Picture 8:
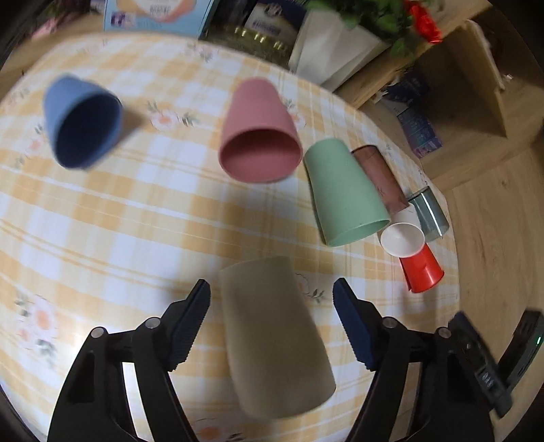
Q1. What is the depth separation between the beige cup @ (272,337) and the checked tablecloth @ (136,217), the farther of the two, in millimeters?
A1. 20 mm

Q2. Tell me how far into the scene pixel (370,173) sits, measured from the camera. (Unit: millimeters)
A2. 223 mm

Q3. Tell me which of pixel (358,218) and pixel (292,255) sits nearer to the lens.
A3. pixel (358,218)

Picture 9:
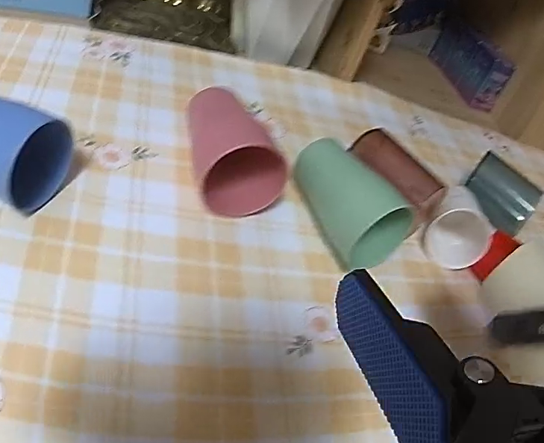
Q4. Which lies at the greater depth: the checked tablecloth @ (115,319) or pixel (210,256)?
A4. pixel (210,256)

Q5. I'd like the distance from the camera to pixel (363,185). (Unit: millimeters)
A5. 360 mm

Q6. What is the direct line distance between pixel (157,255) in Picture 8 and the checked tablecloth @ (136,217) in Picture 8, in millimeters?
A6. 36 mm

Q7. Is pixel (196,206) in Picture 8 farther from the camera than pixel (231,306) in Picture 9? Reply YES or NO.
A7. NO

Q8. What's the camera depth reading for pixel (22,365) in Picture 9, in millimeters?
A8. 229 mm

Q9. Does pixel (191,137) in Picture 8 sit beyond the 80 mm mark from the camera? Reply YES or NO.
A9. YES

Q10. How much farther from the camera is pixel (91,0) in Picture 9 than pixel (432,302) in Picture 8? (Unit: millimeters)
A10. 226 mm

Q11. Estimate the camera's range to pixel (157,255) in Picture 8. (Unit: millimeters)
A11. 145 mm

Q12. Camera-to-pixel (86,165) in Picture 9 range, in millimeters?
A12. 347 mm

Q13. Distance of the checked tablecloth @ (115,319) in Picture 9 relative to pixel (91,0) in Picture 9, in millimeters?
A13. 475 mm

